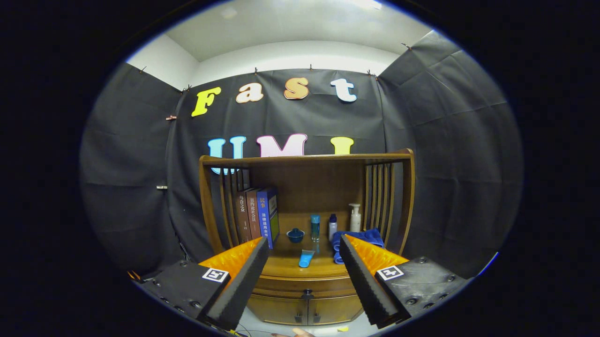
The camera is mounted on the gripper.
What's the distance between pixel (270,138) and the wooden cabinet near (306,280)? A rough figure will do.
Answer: roughly 101 centimeters
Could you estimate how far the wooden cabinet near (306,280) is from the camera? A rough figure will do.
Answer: It's 33 centimeters away.
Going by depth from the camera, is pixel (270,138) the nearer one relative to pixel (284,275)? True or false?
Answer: False
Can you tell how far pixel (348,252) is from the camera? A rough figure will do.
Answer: It's 10 centimeters away.
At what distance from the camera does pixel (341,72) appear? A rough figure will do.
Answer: Depth: 117 centimeters.
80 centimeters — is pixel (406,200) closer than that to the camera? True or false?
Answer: True
